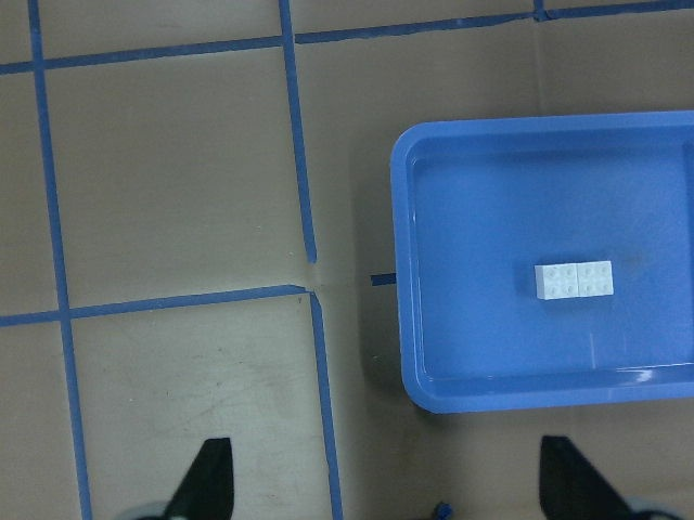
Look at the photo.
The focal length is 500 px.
Prompt: Please estimate how far the spot at (x=157, y=67) lies from the spot at (x=557, y=92).
Options: 0.263 meters | 0.391 meters
Response: 0.391 meters

Prompt: How long would a straight line from the spot at (x=8, y=316) to the spot at (x=267, y=145) be?
Options: 0.110 meters | 0.066 meters | 0.301 meters | 0.182 meters
Response: 0.301 meters

Prompt: Estimate the real-world distance between the spot at (x=513, y=163) and the spot at (x=612, y=335).
Options: 0.372 meters | 0.195 meters
Response: 0.195 meters

